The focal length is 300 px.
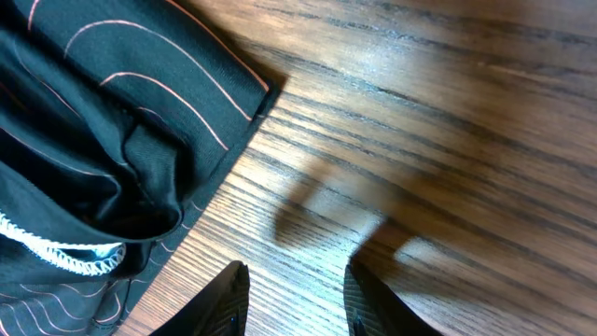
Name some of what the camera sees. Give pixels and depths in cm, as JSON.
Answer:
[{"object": "jersey", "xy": [93, 140], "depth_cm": 10.1}]

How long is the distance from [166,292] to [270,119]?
0.368 ft

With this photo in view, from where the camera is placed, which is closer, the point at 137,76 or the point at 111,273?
the point at 137,76

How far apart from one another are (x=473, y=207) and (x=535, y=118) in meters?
0.024

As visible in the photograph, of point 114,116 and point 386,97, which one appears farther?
point 114,116

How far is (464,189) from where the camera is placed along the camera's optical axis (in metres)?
0.072

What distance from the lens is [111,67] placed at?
88 millimetres

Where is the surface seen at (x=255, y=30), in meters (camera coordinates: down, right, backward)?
(-0.035, -0.010, -0.077)

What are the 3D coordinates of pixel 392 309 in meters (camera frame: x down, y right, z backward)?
(0.030, 0.020, -0.063)

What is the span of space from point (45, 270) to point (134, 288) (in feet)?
0.125

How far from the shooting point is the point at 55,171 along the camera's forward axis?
4.20 inches

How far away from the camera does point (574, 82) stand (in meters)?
0.056

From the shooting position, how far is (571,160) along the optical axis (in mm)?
61

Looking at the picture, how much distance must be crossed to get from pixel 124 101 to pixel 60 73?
2.1cm

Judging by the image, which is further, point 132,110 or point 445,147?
point 132,110

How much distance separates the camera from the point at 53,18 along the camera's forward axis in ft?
0.286

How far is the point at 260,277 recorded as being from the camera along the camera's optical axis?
0.115m

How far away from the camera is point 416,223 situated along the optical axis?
8.1cm
